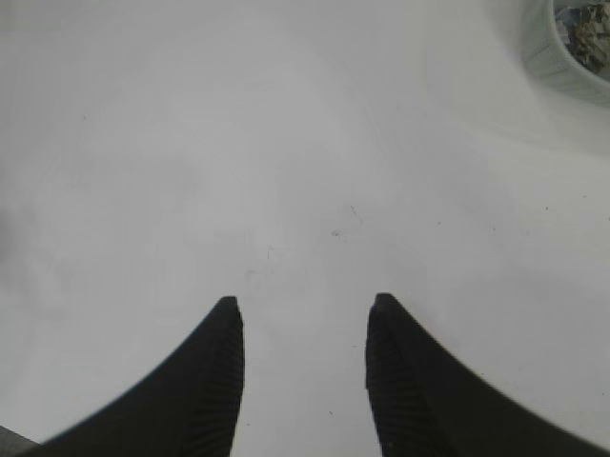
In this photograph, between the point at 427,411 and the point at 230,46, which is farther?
the point at 230,46

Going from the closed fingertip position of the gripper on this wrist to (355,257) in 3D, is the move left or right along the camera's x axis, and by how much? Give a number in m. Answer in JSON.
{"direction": "right", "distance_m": 0.032}

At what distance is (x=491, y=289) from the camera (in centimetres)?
28.6

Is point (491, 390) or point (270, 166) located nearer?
point (491, 390)

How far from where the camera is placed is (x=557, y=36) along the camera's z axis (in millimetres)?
180

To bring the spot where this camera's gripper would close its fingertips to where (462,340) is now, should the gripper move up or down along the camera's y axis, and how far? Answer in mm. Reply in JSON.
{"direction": "down", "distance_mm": 56}

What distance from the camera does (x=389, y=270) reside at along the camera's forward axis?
29.7 centimetres

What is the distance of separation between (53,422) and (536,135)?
1.299 ft

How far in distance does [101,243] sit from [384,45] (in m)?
0.234

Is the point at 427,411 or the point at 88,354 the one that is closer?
the point at 427,411

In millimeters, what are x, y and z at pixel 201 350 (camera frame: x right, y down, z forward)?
(-20, 27, 89)

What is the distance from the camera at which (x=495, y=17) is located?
0.880 feet

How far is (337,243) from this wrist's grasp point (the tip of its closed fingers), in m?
0.181

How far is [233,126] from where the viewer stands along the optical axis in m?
0.305

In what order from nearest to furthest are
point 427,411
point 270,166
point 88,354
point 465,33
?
1. point 427,411
2. point 465,33
3. point 270,166
4. point 88,354

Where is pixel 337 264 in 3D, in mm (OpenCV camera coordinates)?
(20, 35, 303)

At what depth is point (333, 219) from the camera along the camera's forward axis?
30.0 cm

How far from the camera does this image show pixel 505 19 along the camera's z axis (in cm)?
26.7

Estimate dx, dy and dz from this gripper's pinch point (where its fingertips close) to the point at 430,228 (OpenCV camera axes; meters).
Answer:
(0.077, -0.014, 0.168)

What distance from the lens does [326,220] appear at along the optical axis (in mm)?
300

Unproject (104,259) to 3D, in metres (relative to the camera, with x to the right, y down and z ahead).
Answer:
(-0.144, 0.035, 0.335)

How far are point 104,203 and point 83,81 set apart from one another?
84 mm

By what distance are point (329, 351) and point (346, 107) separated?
0.160 m

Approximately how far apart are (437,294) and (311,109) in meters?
0.141

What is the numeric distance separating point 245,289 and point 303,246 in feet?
0.168

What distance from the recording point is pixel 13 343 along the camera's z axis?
0.359 m

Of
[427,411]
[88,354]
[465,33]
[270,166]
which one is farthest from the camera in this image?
[88,354]
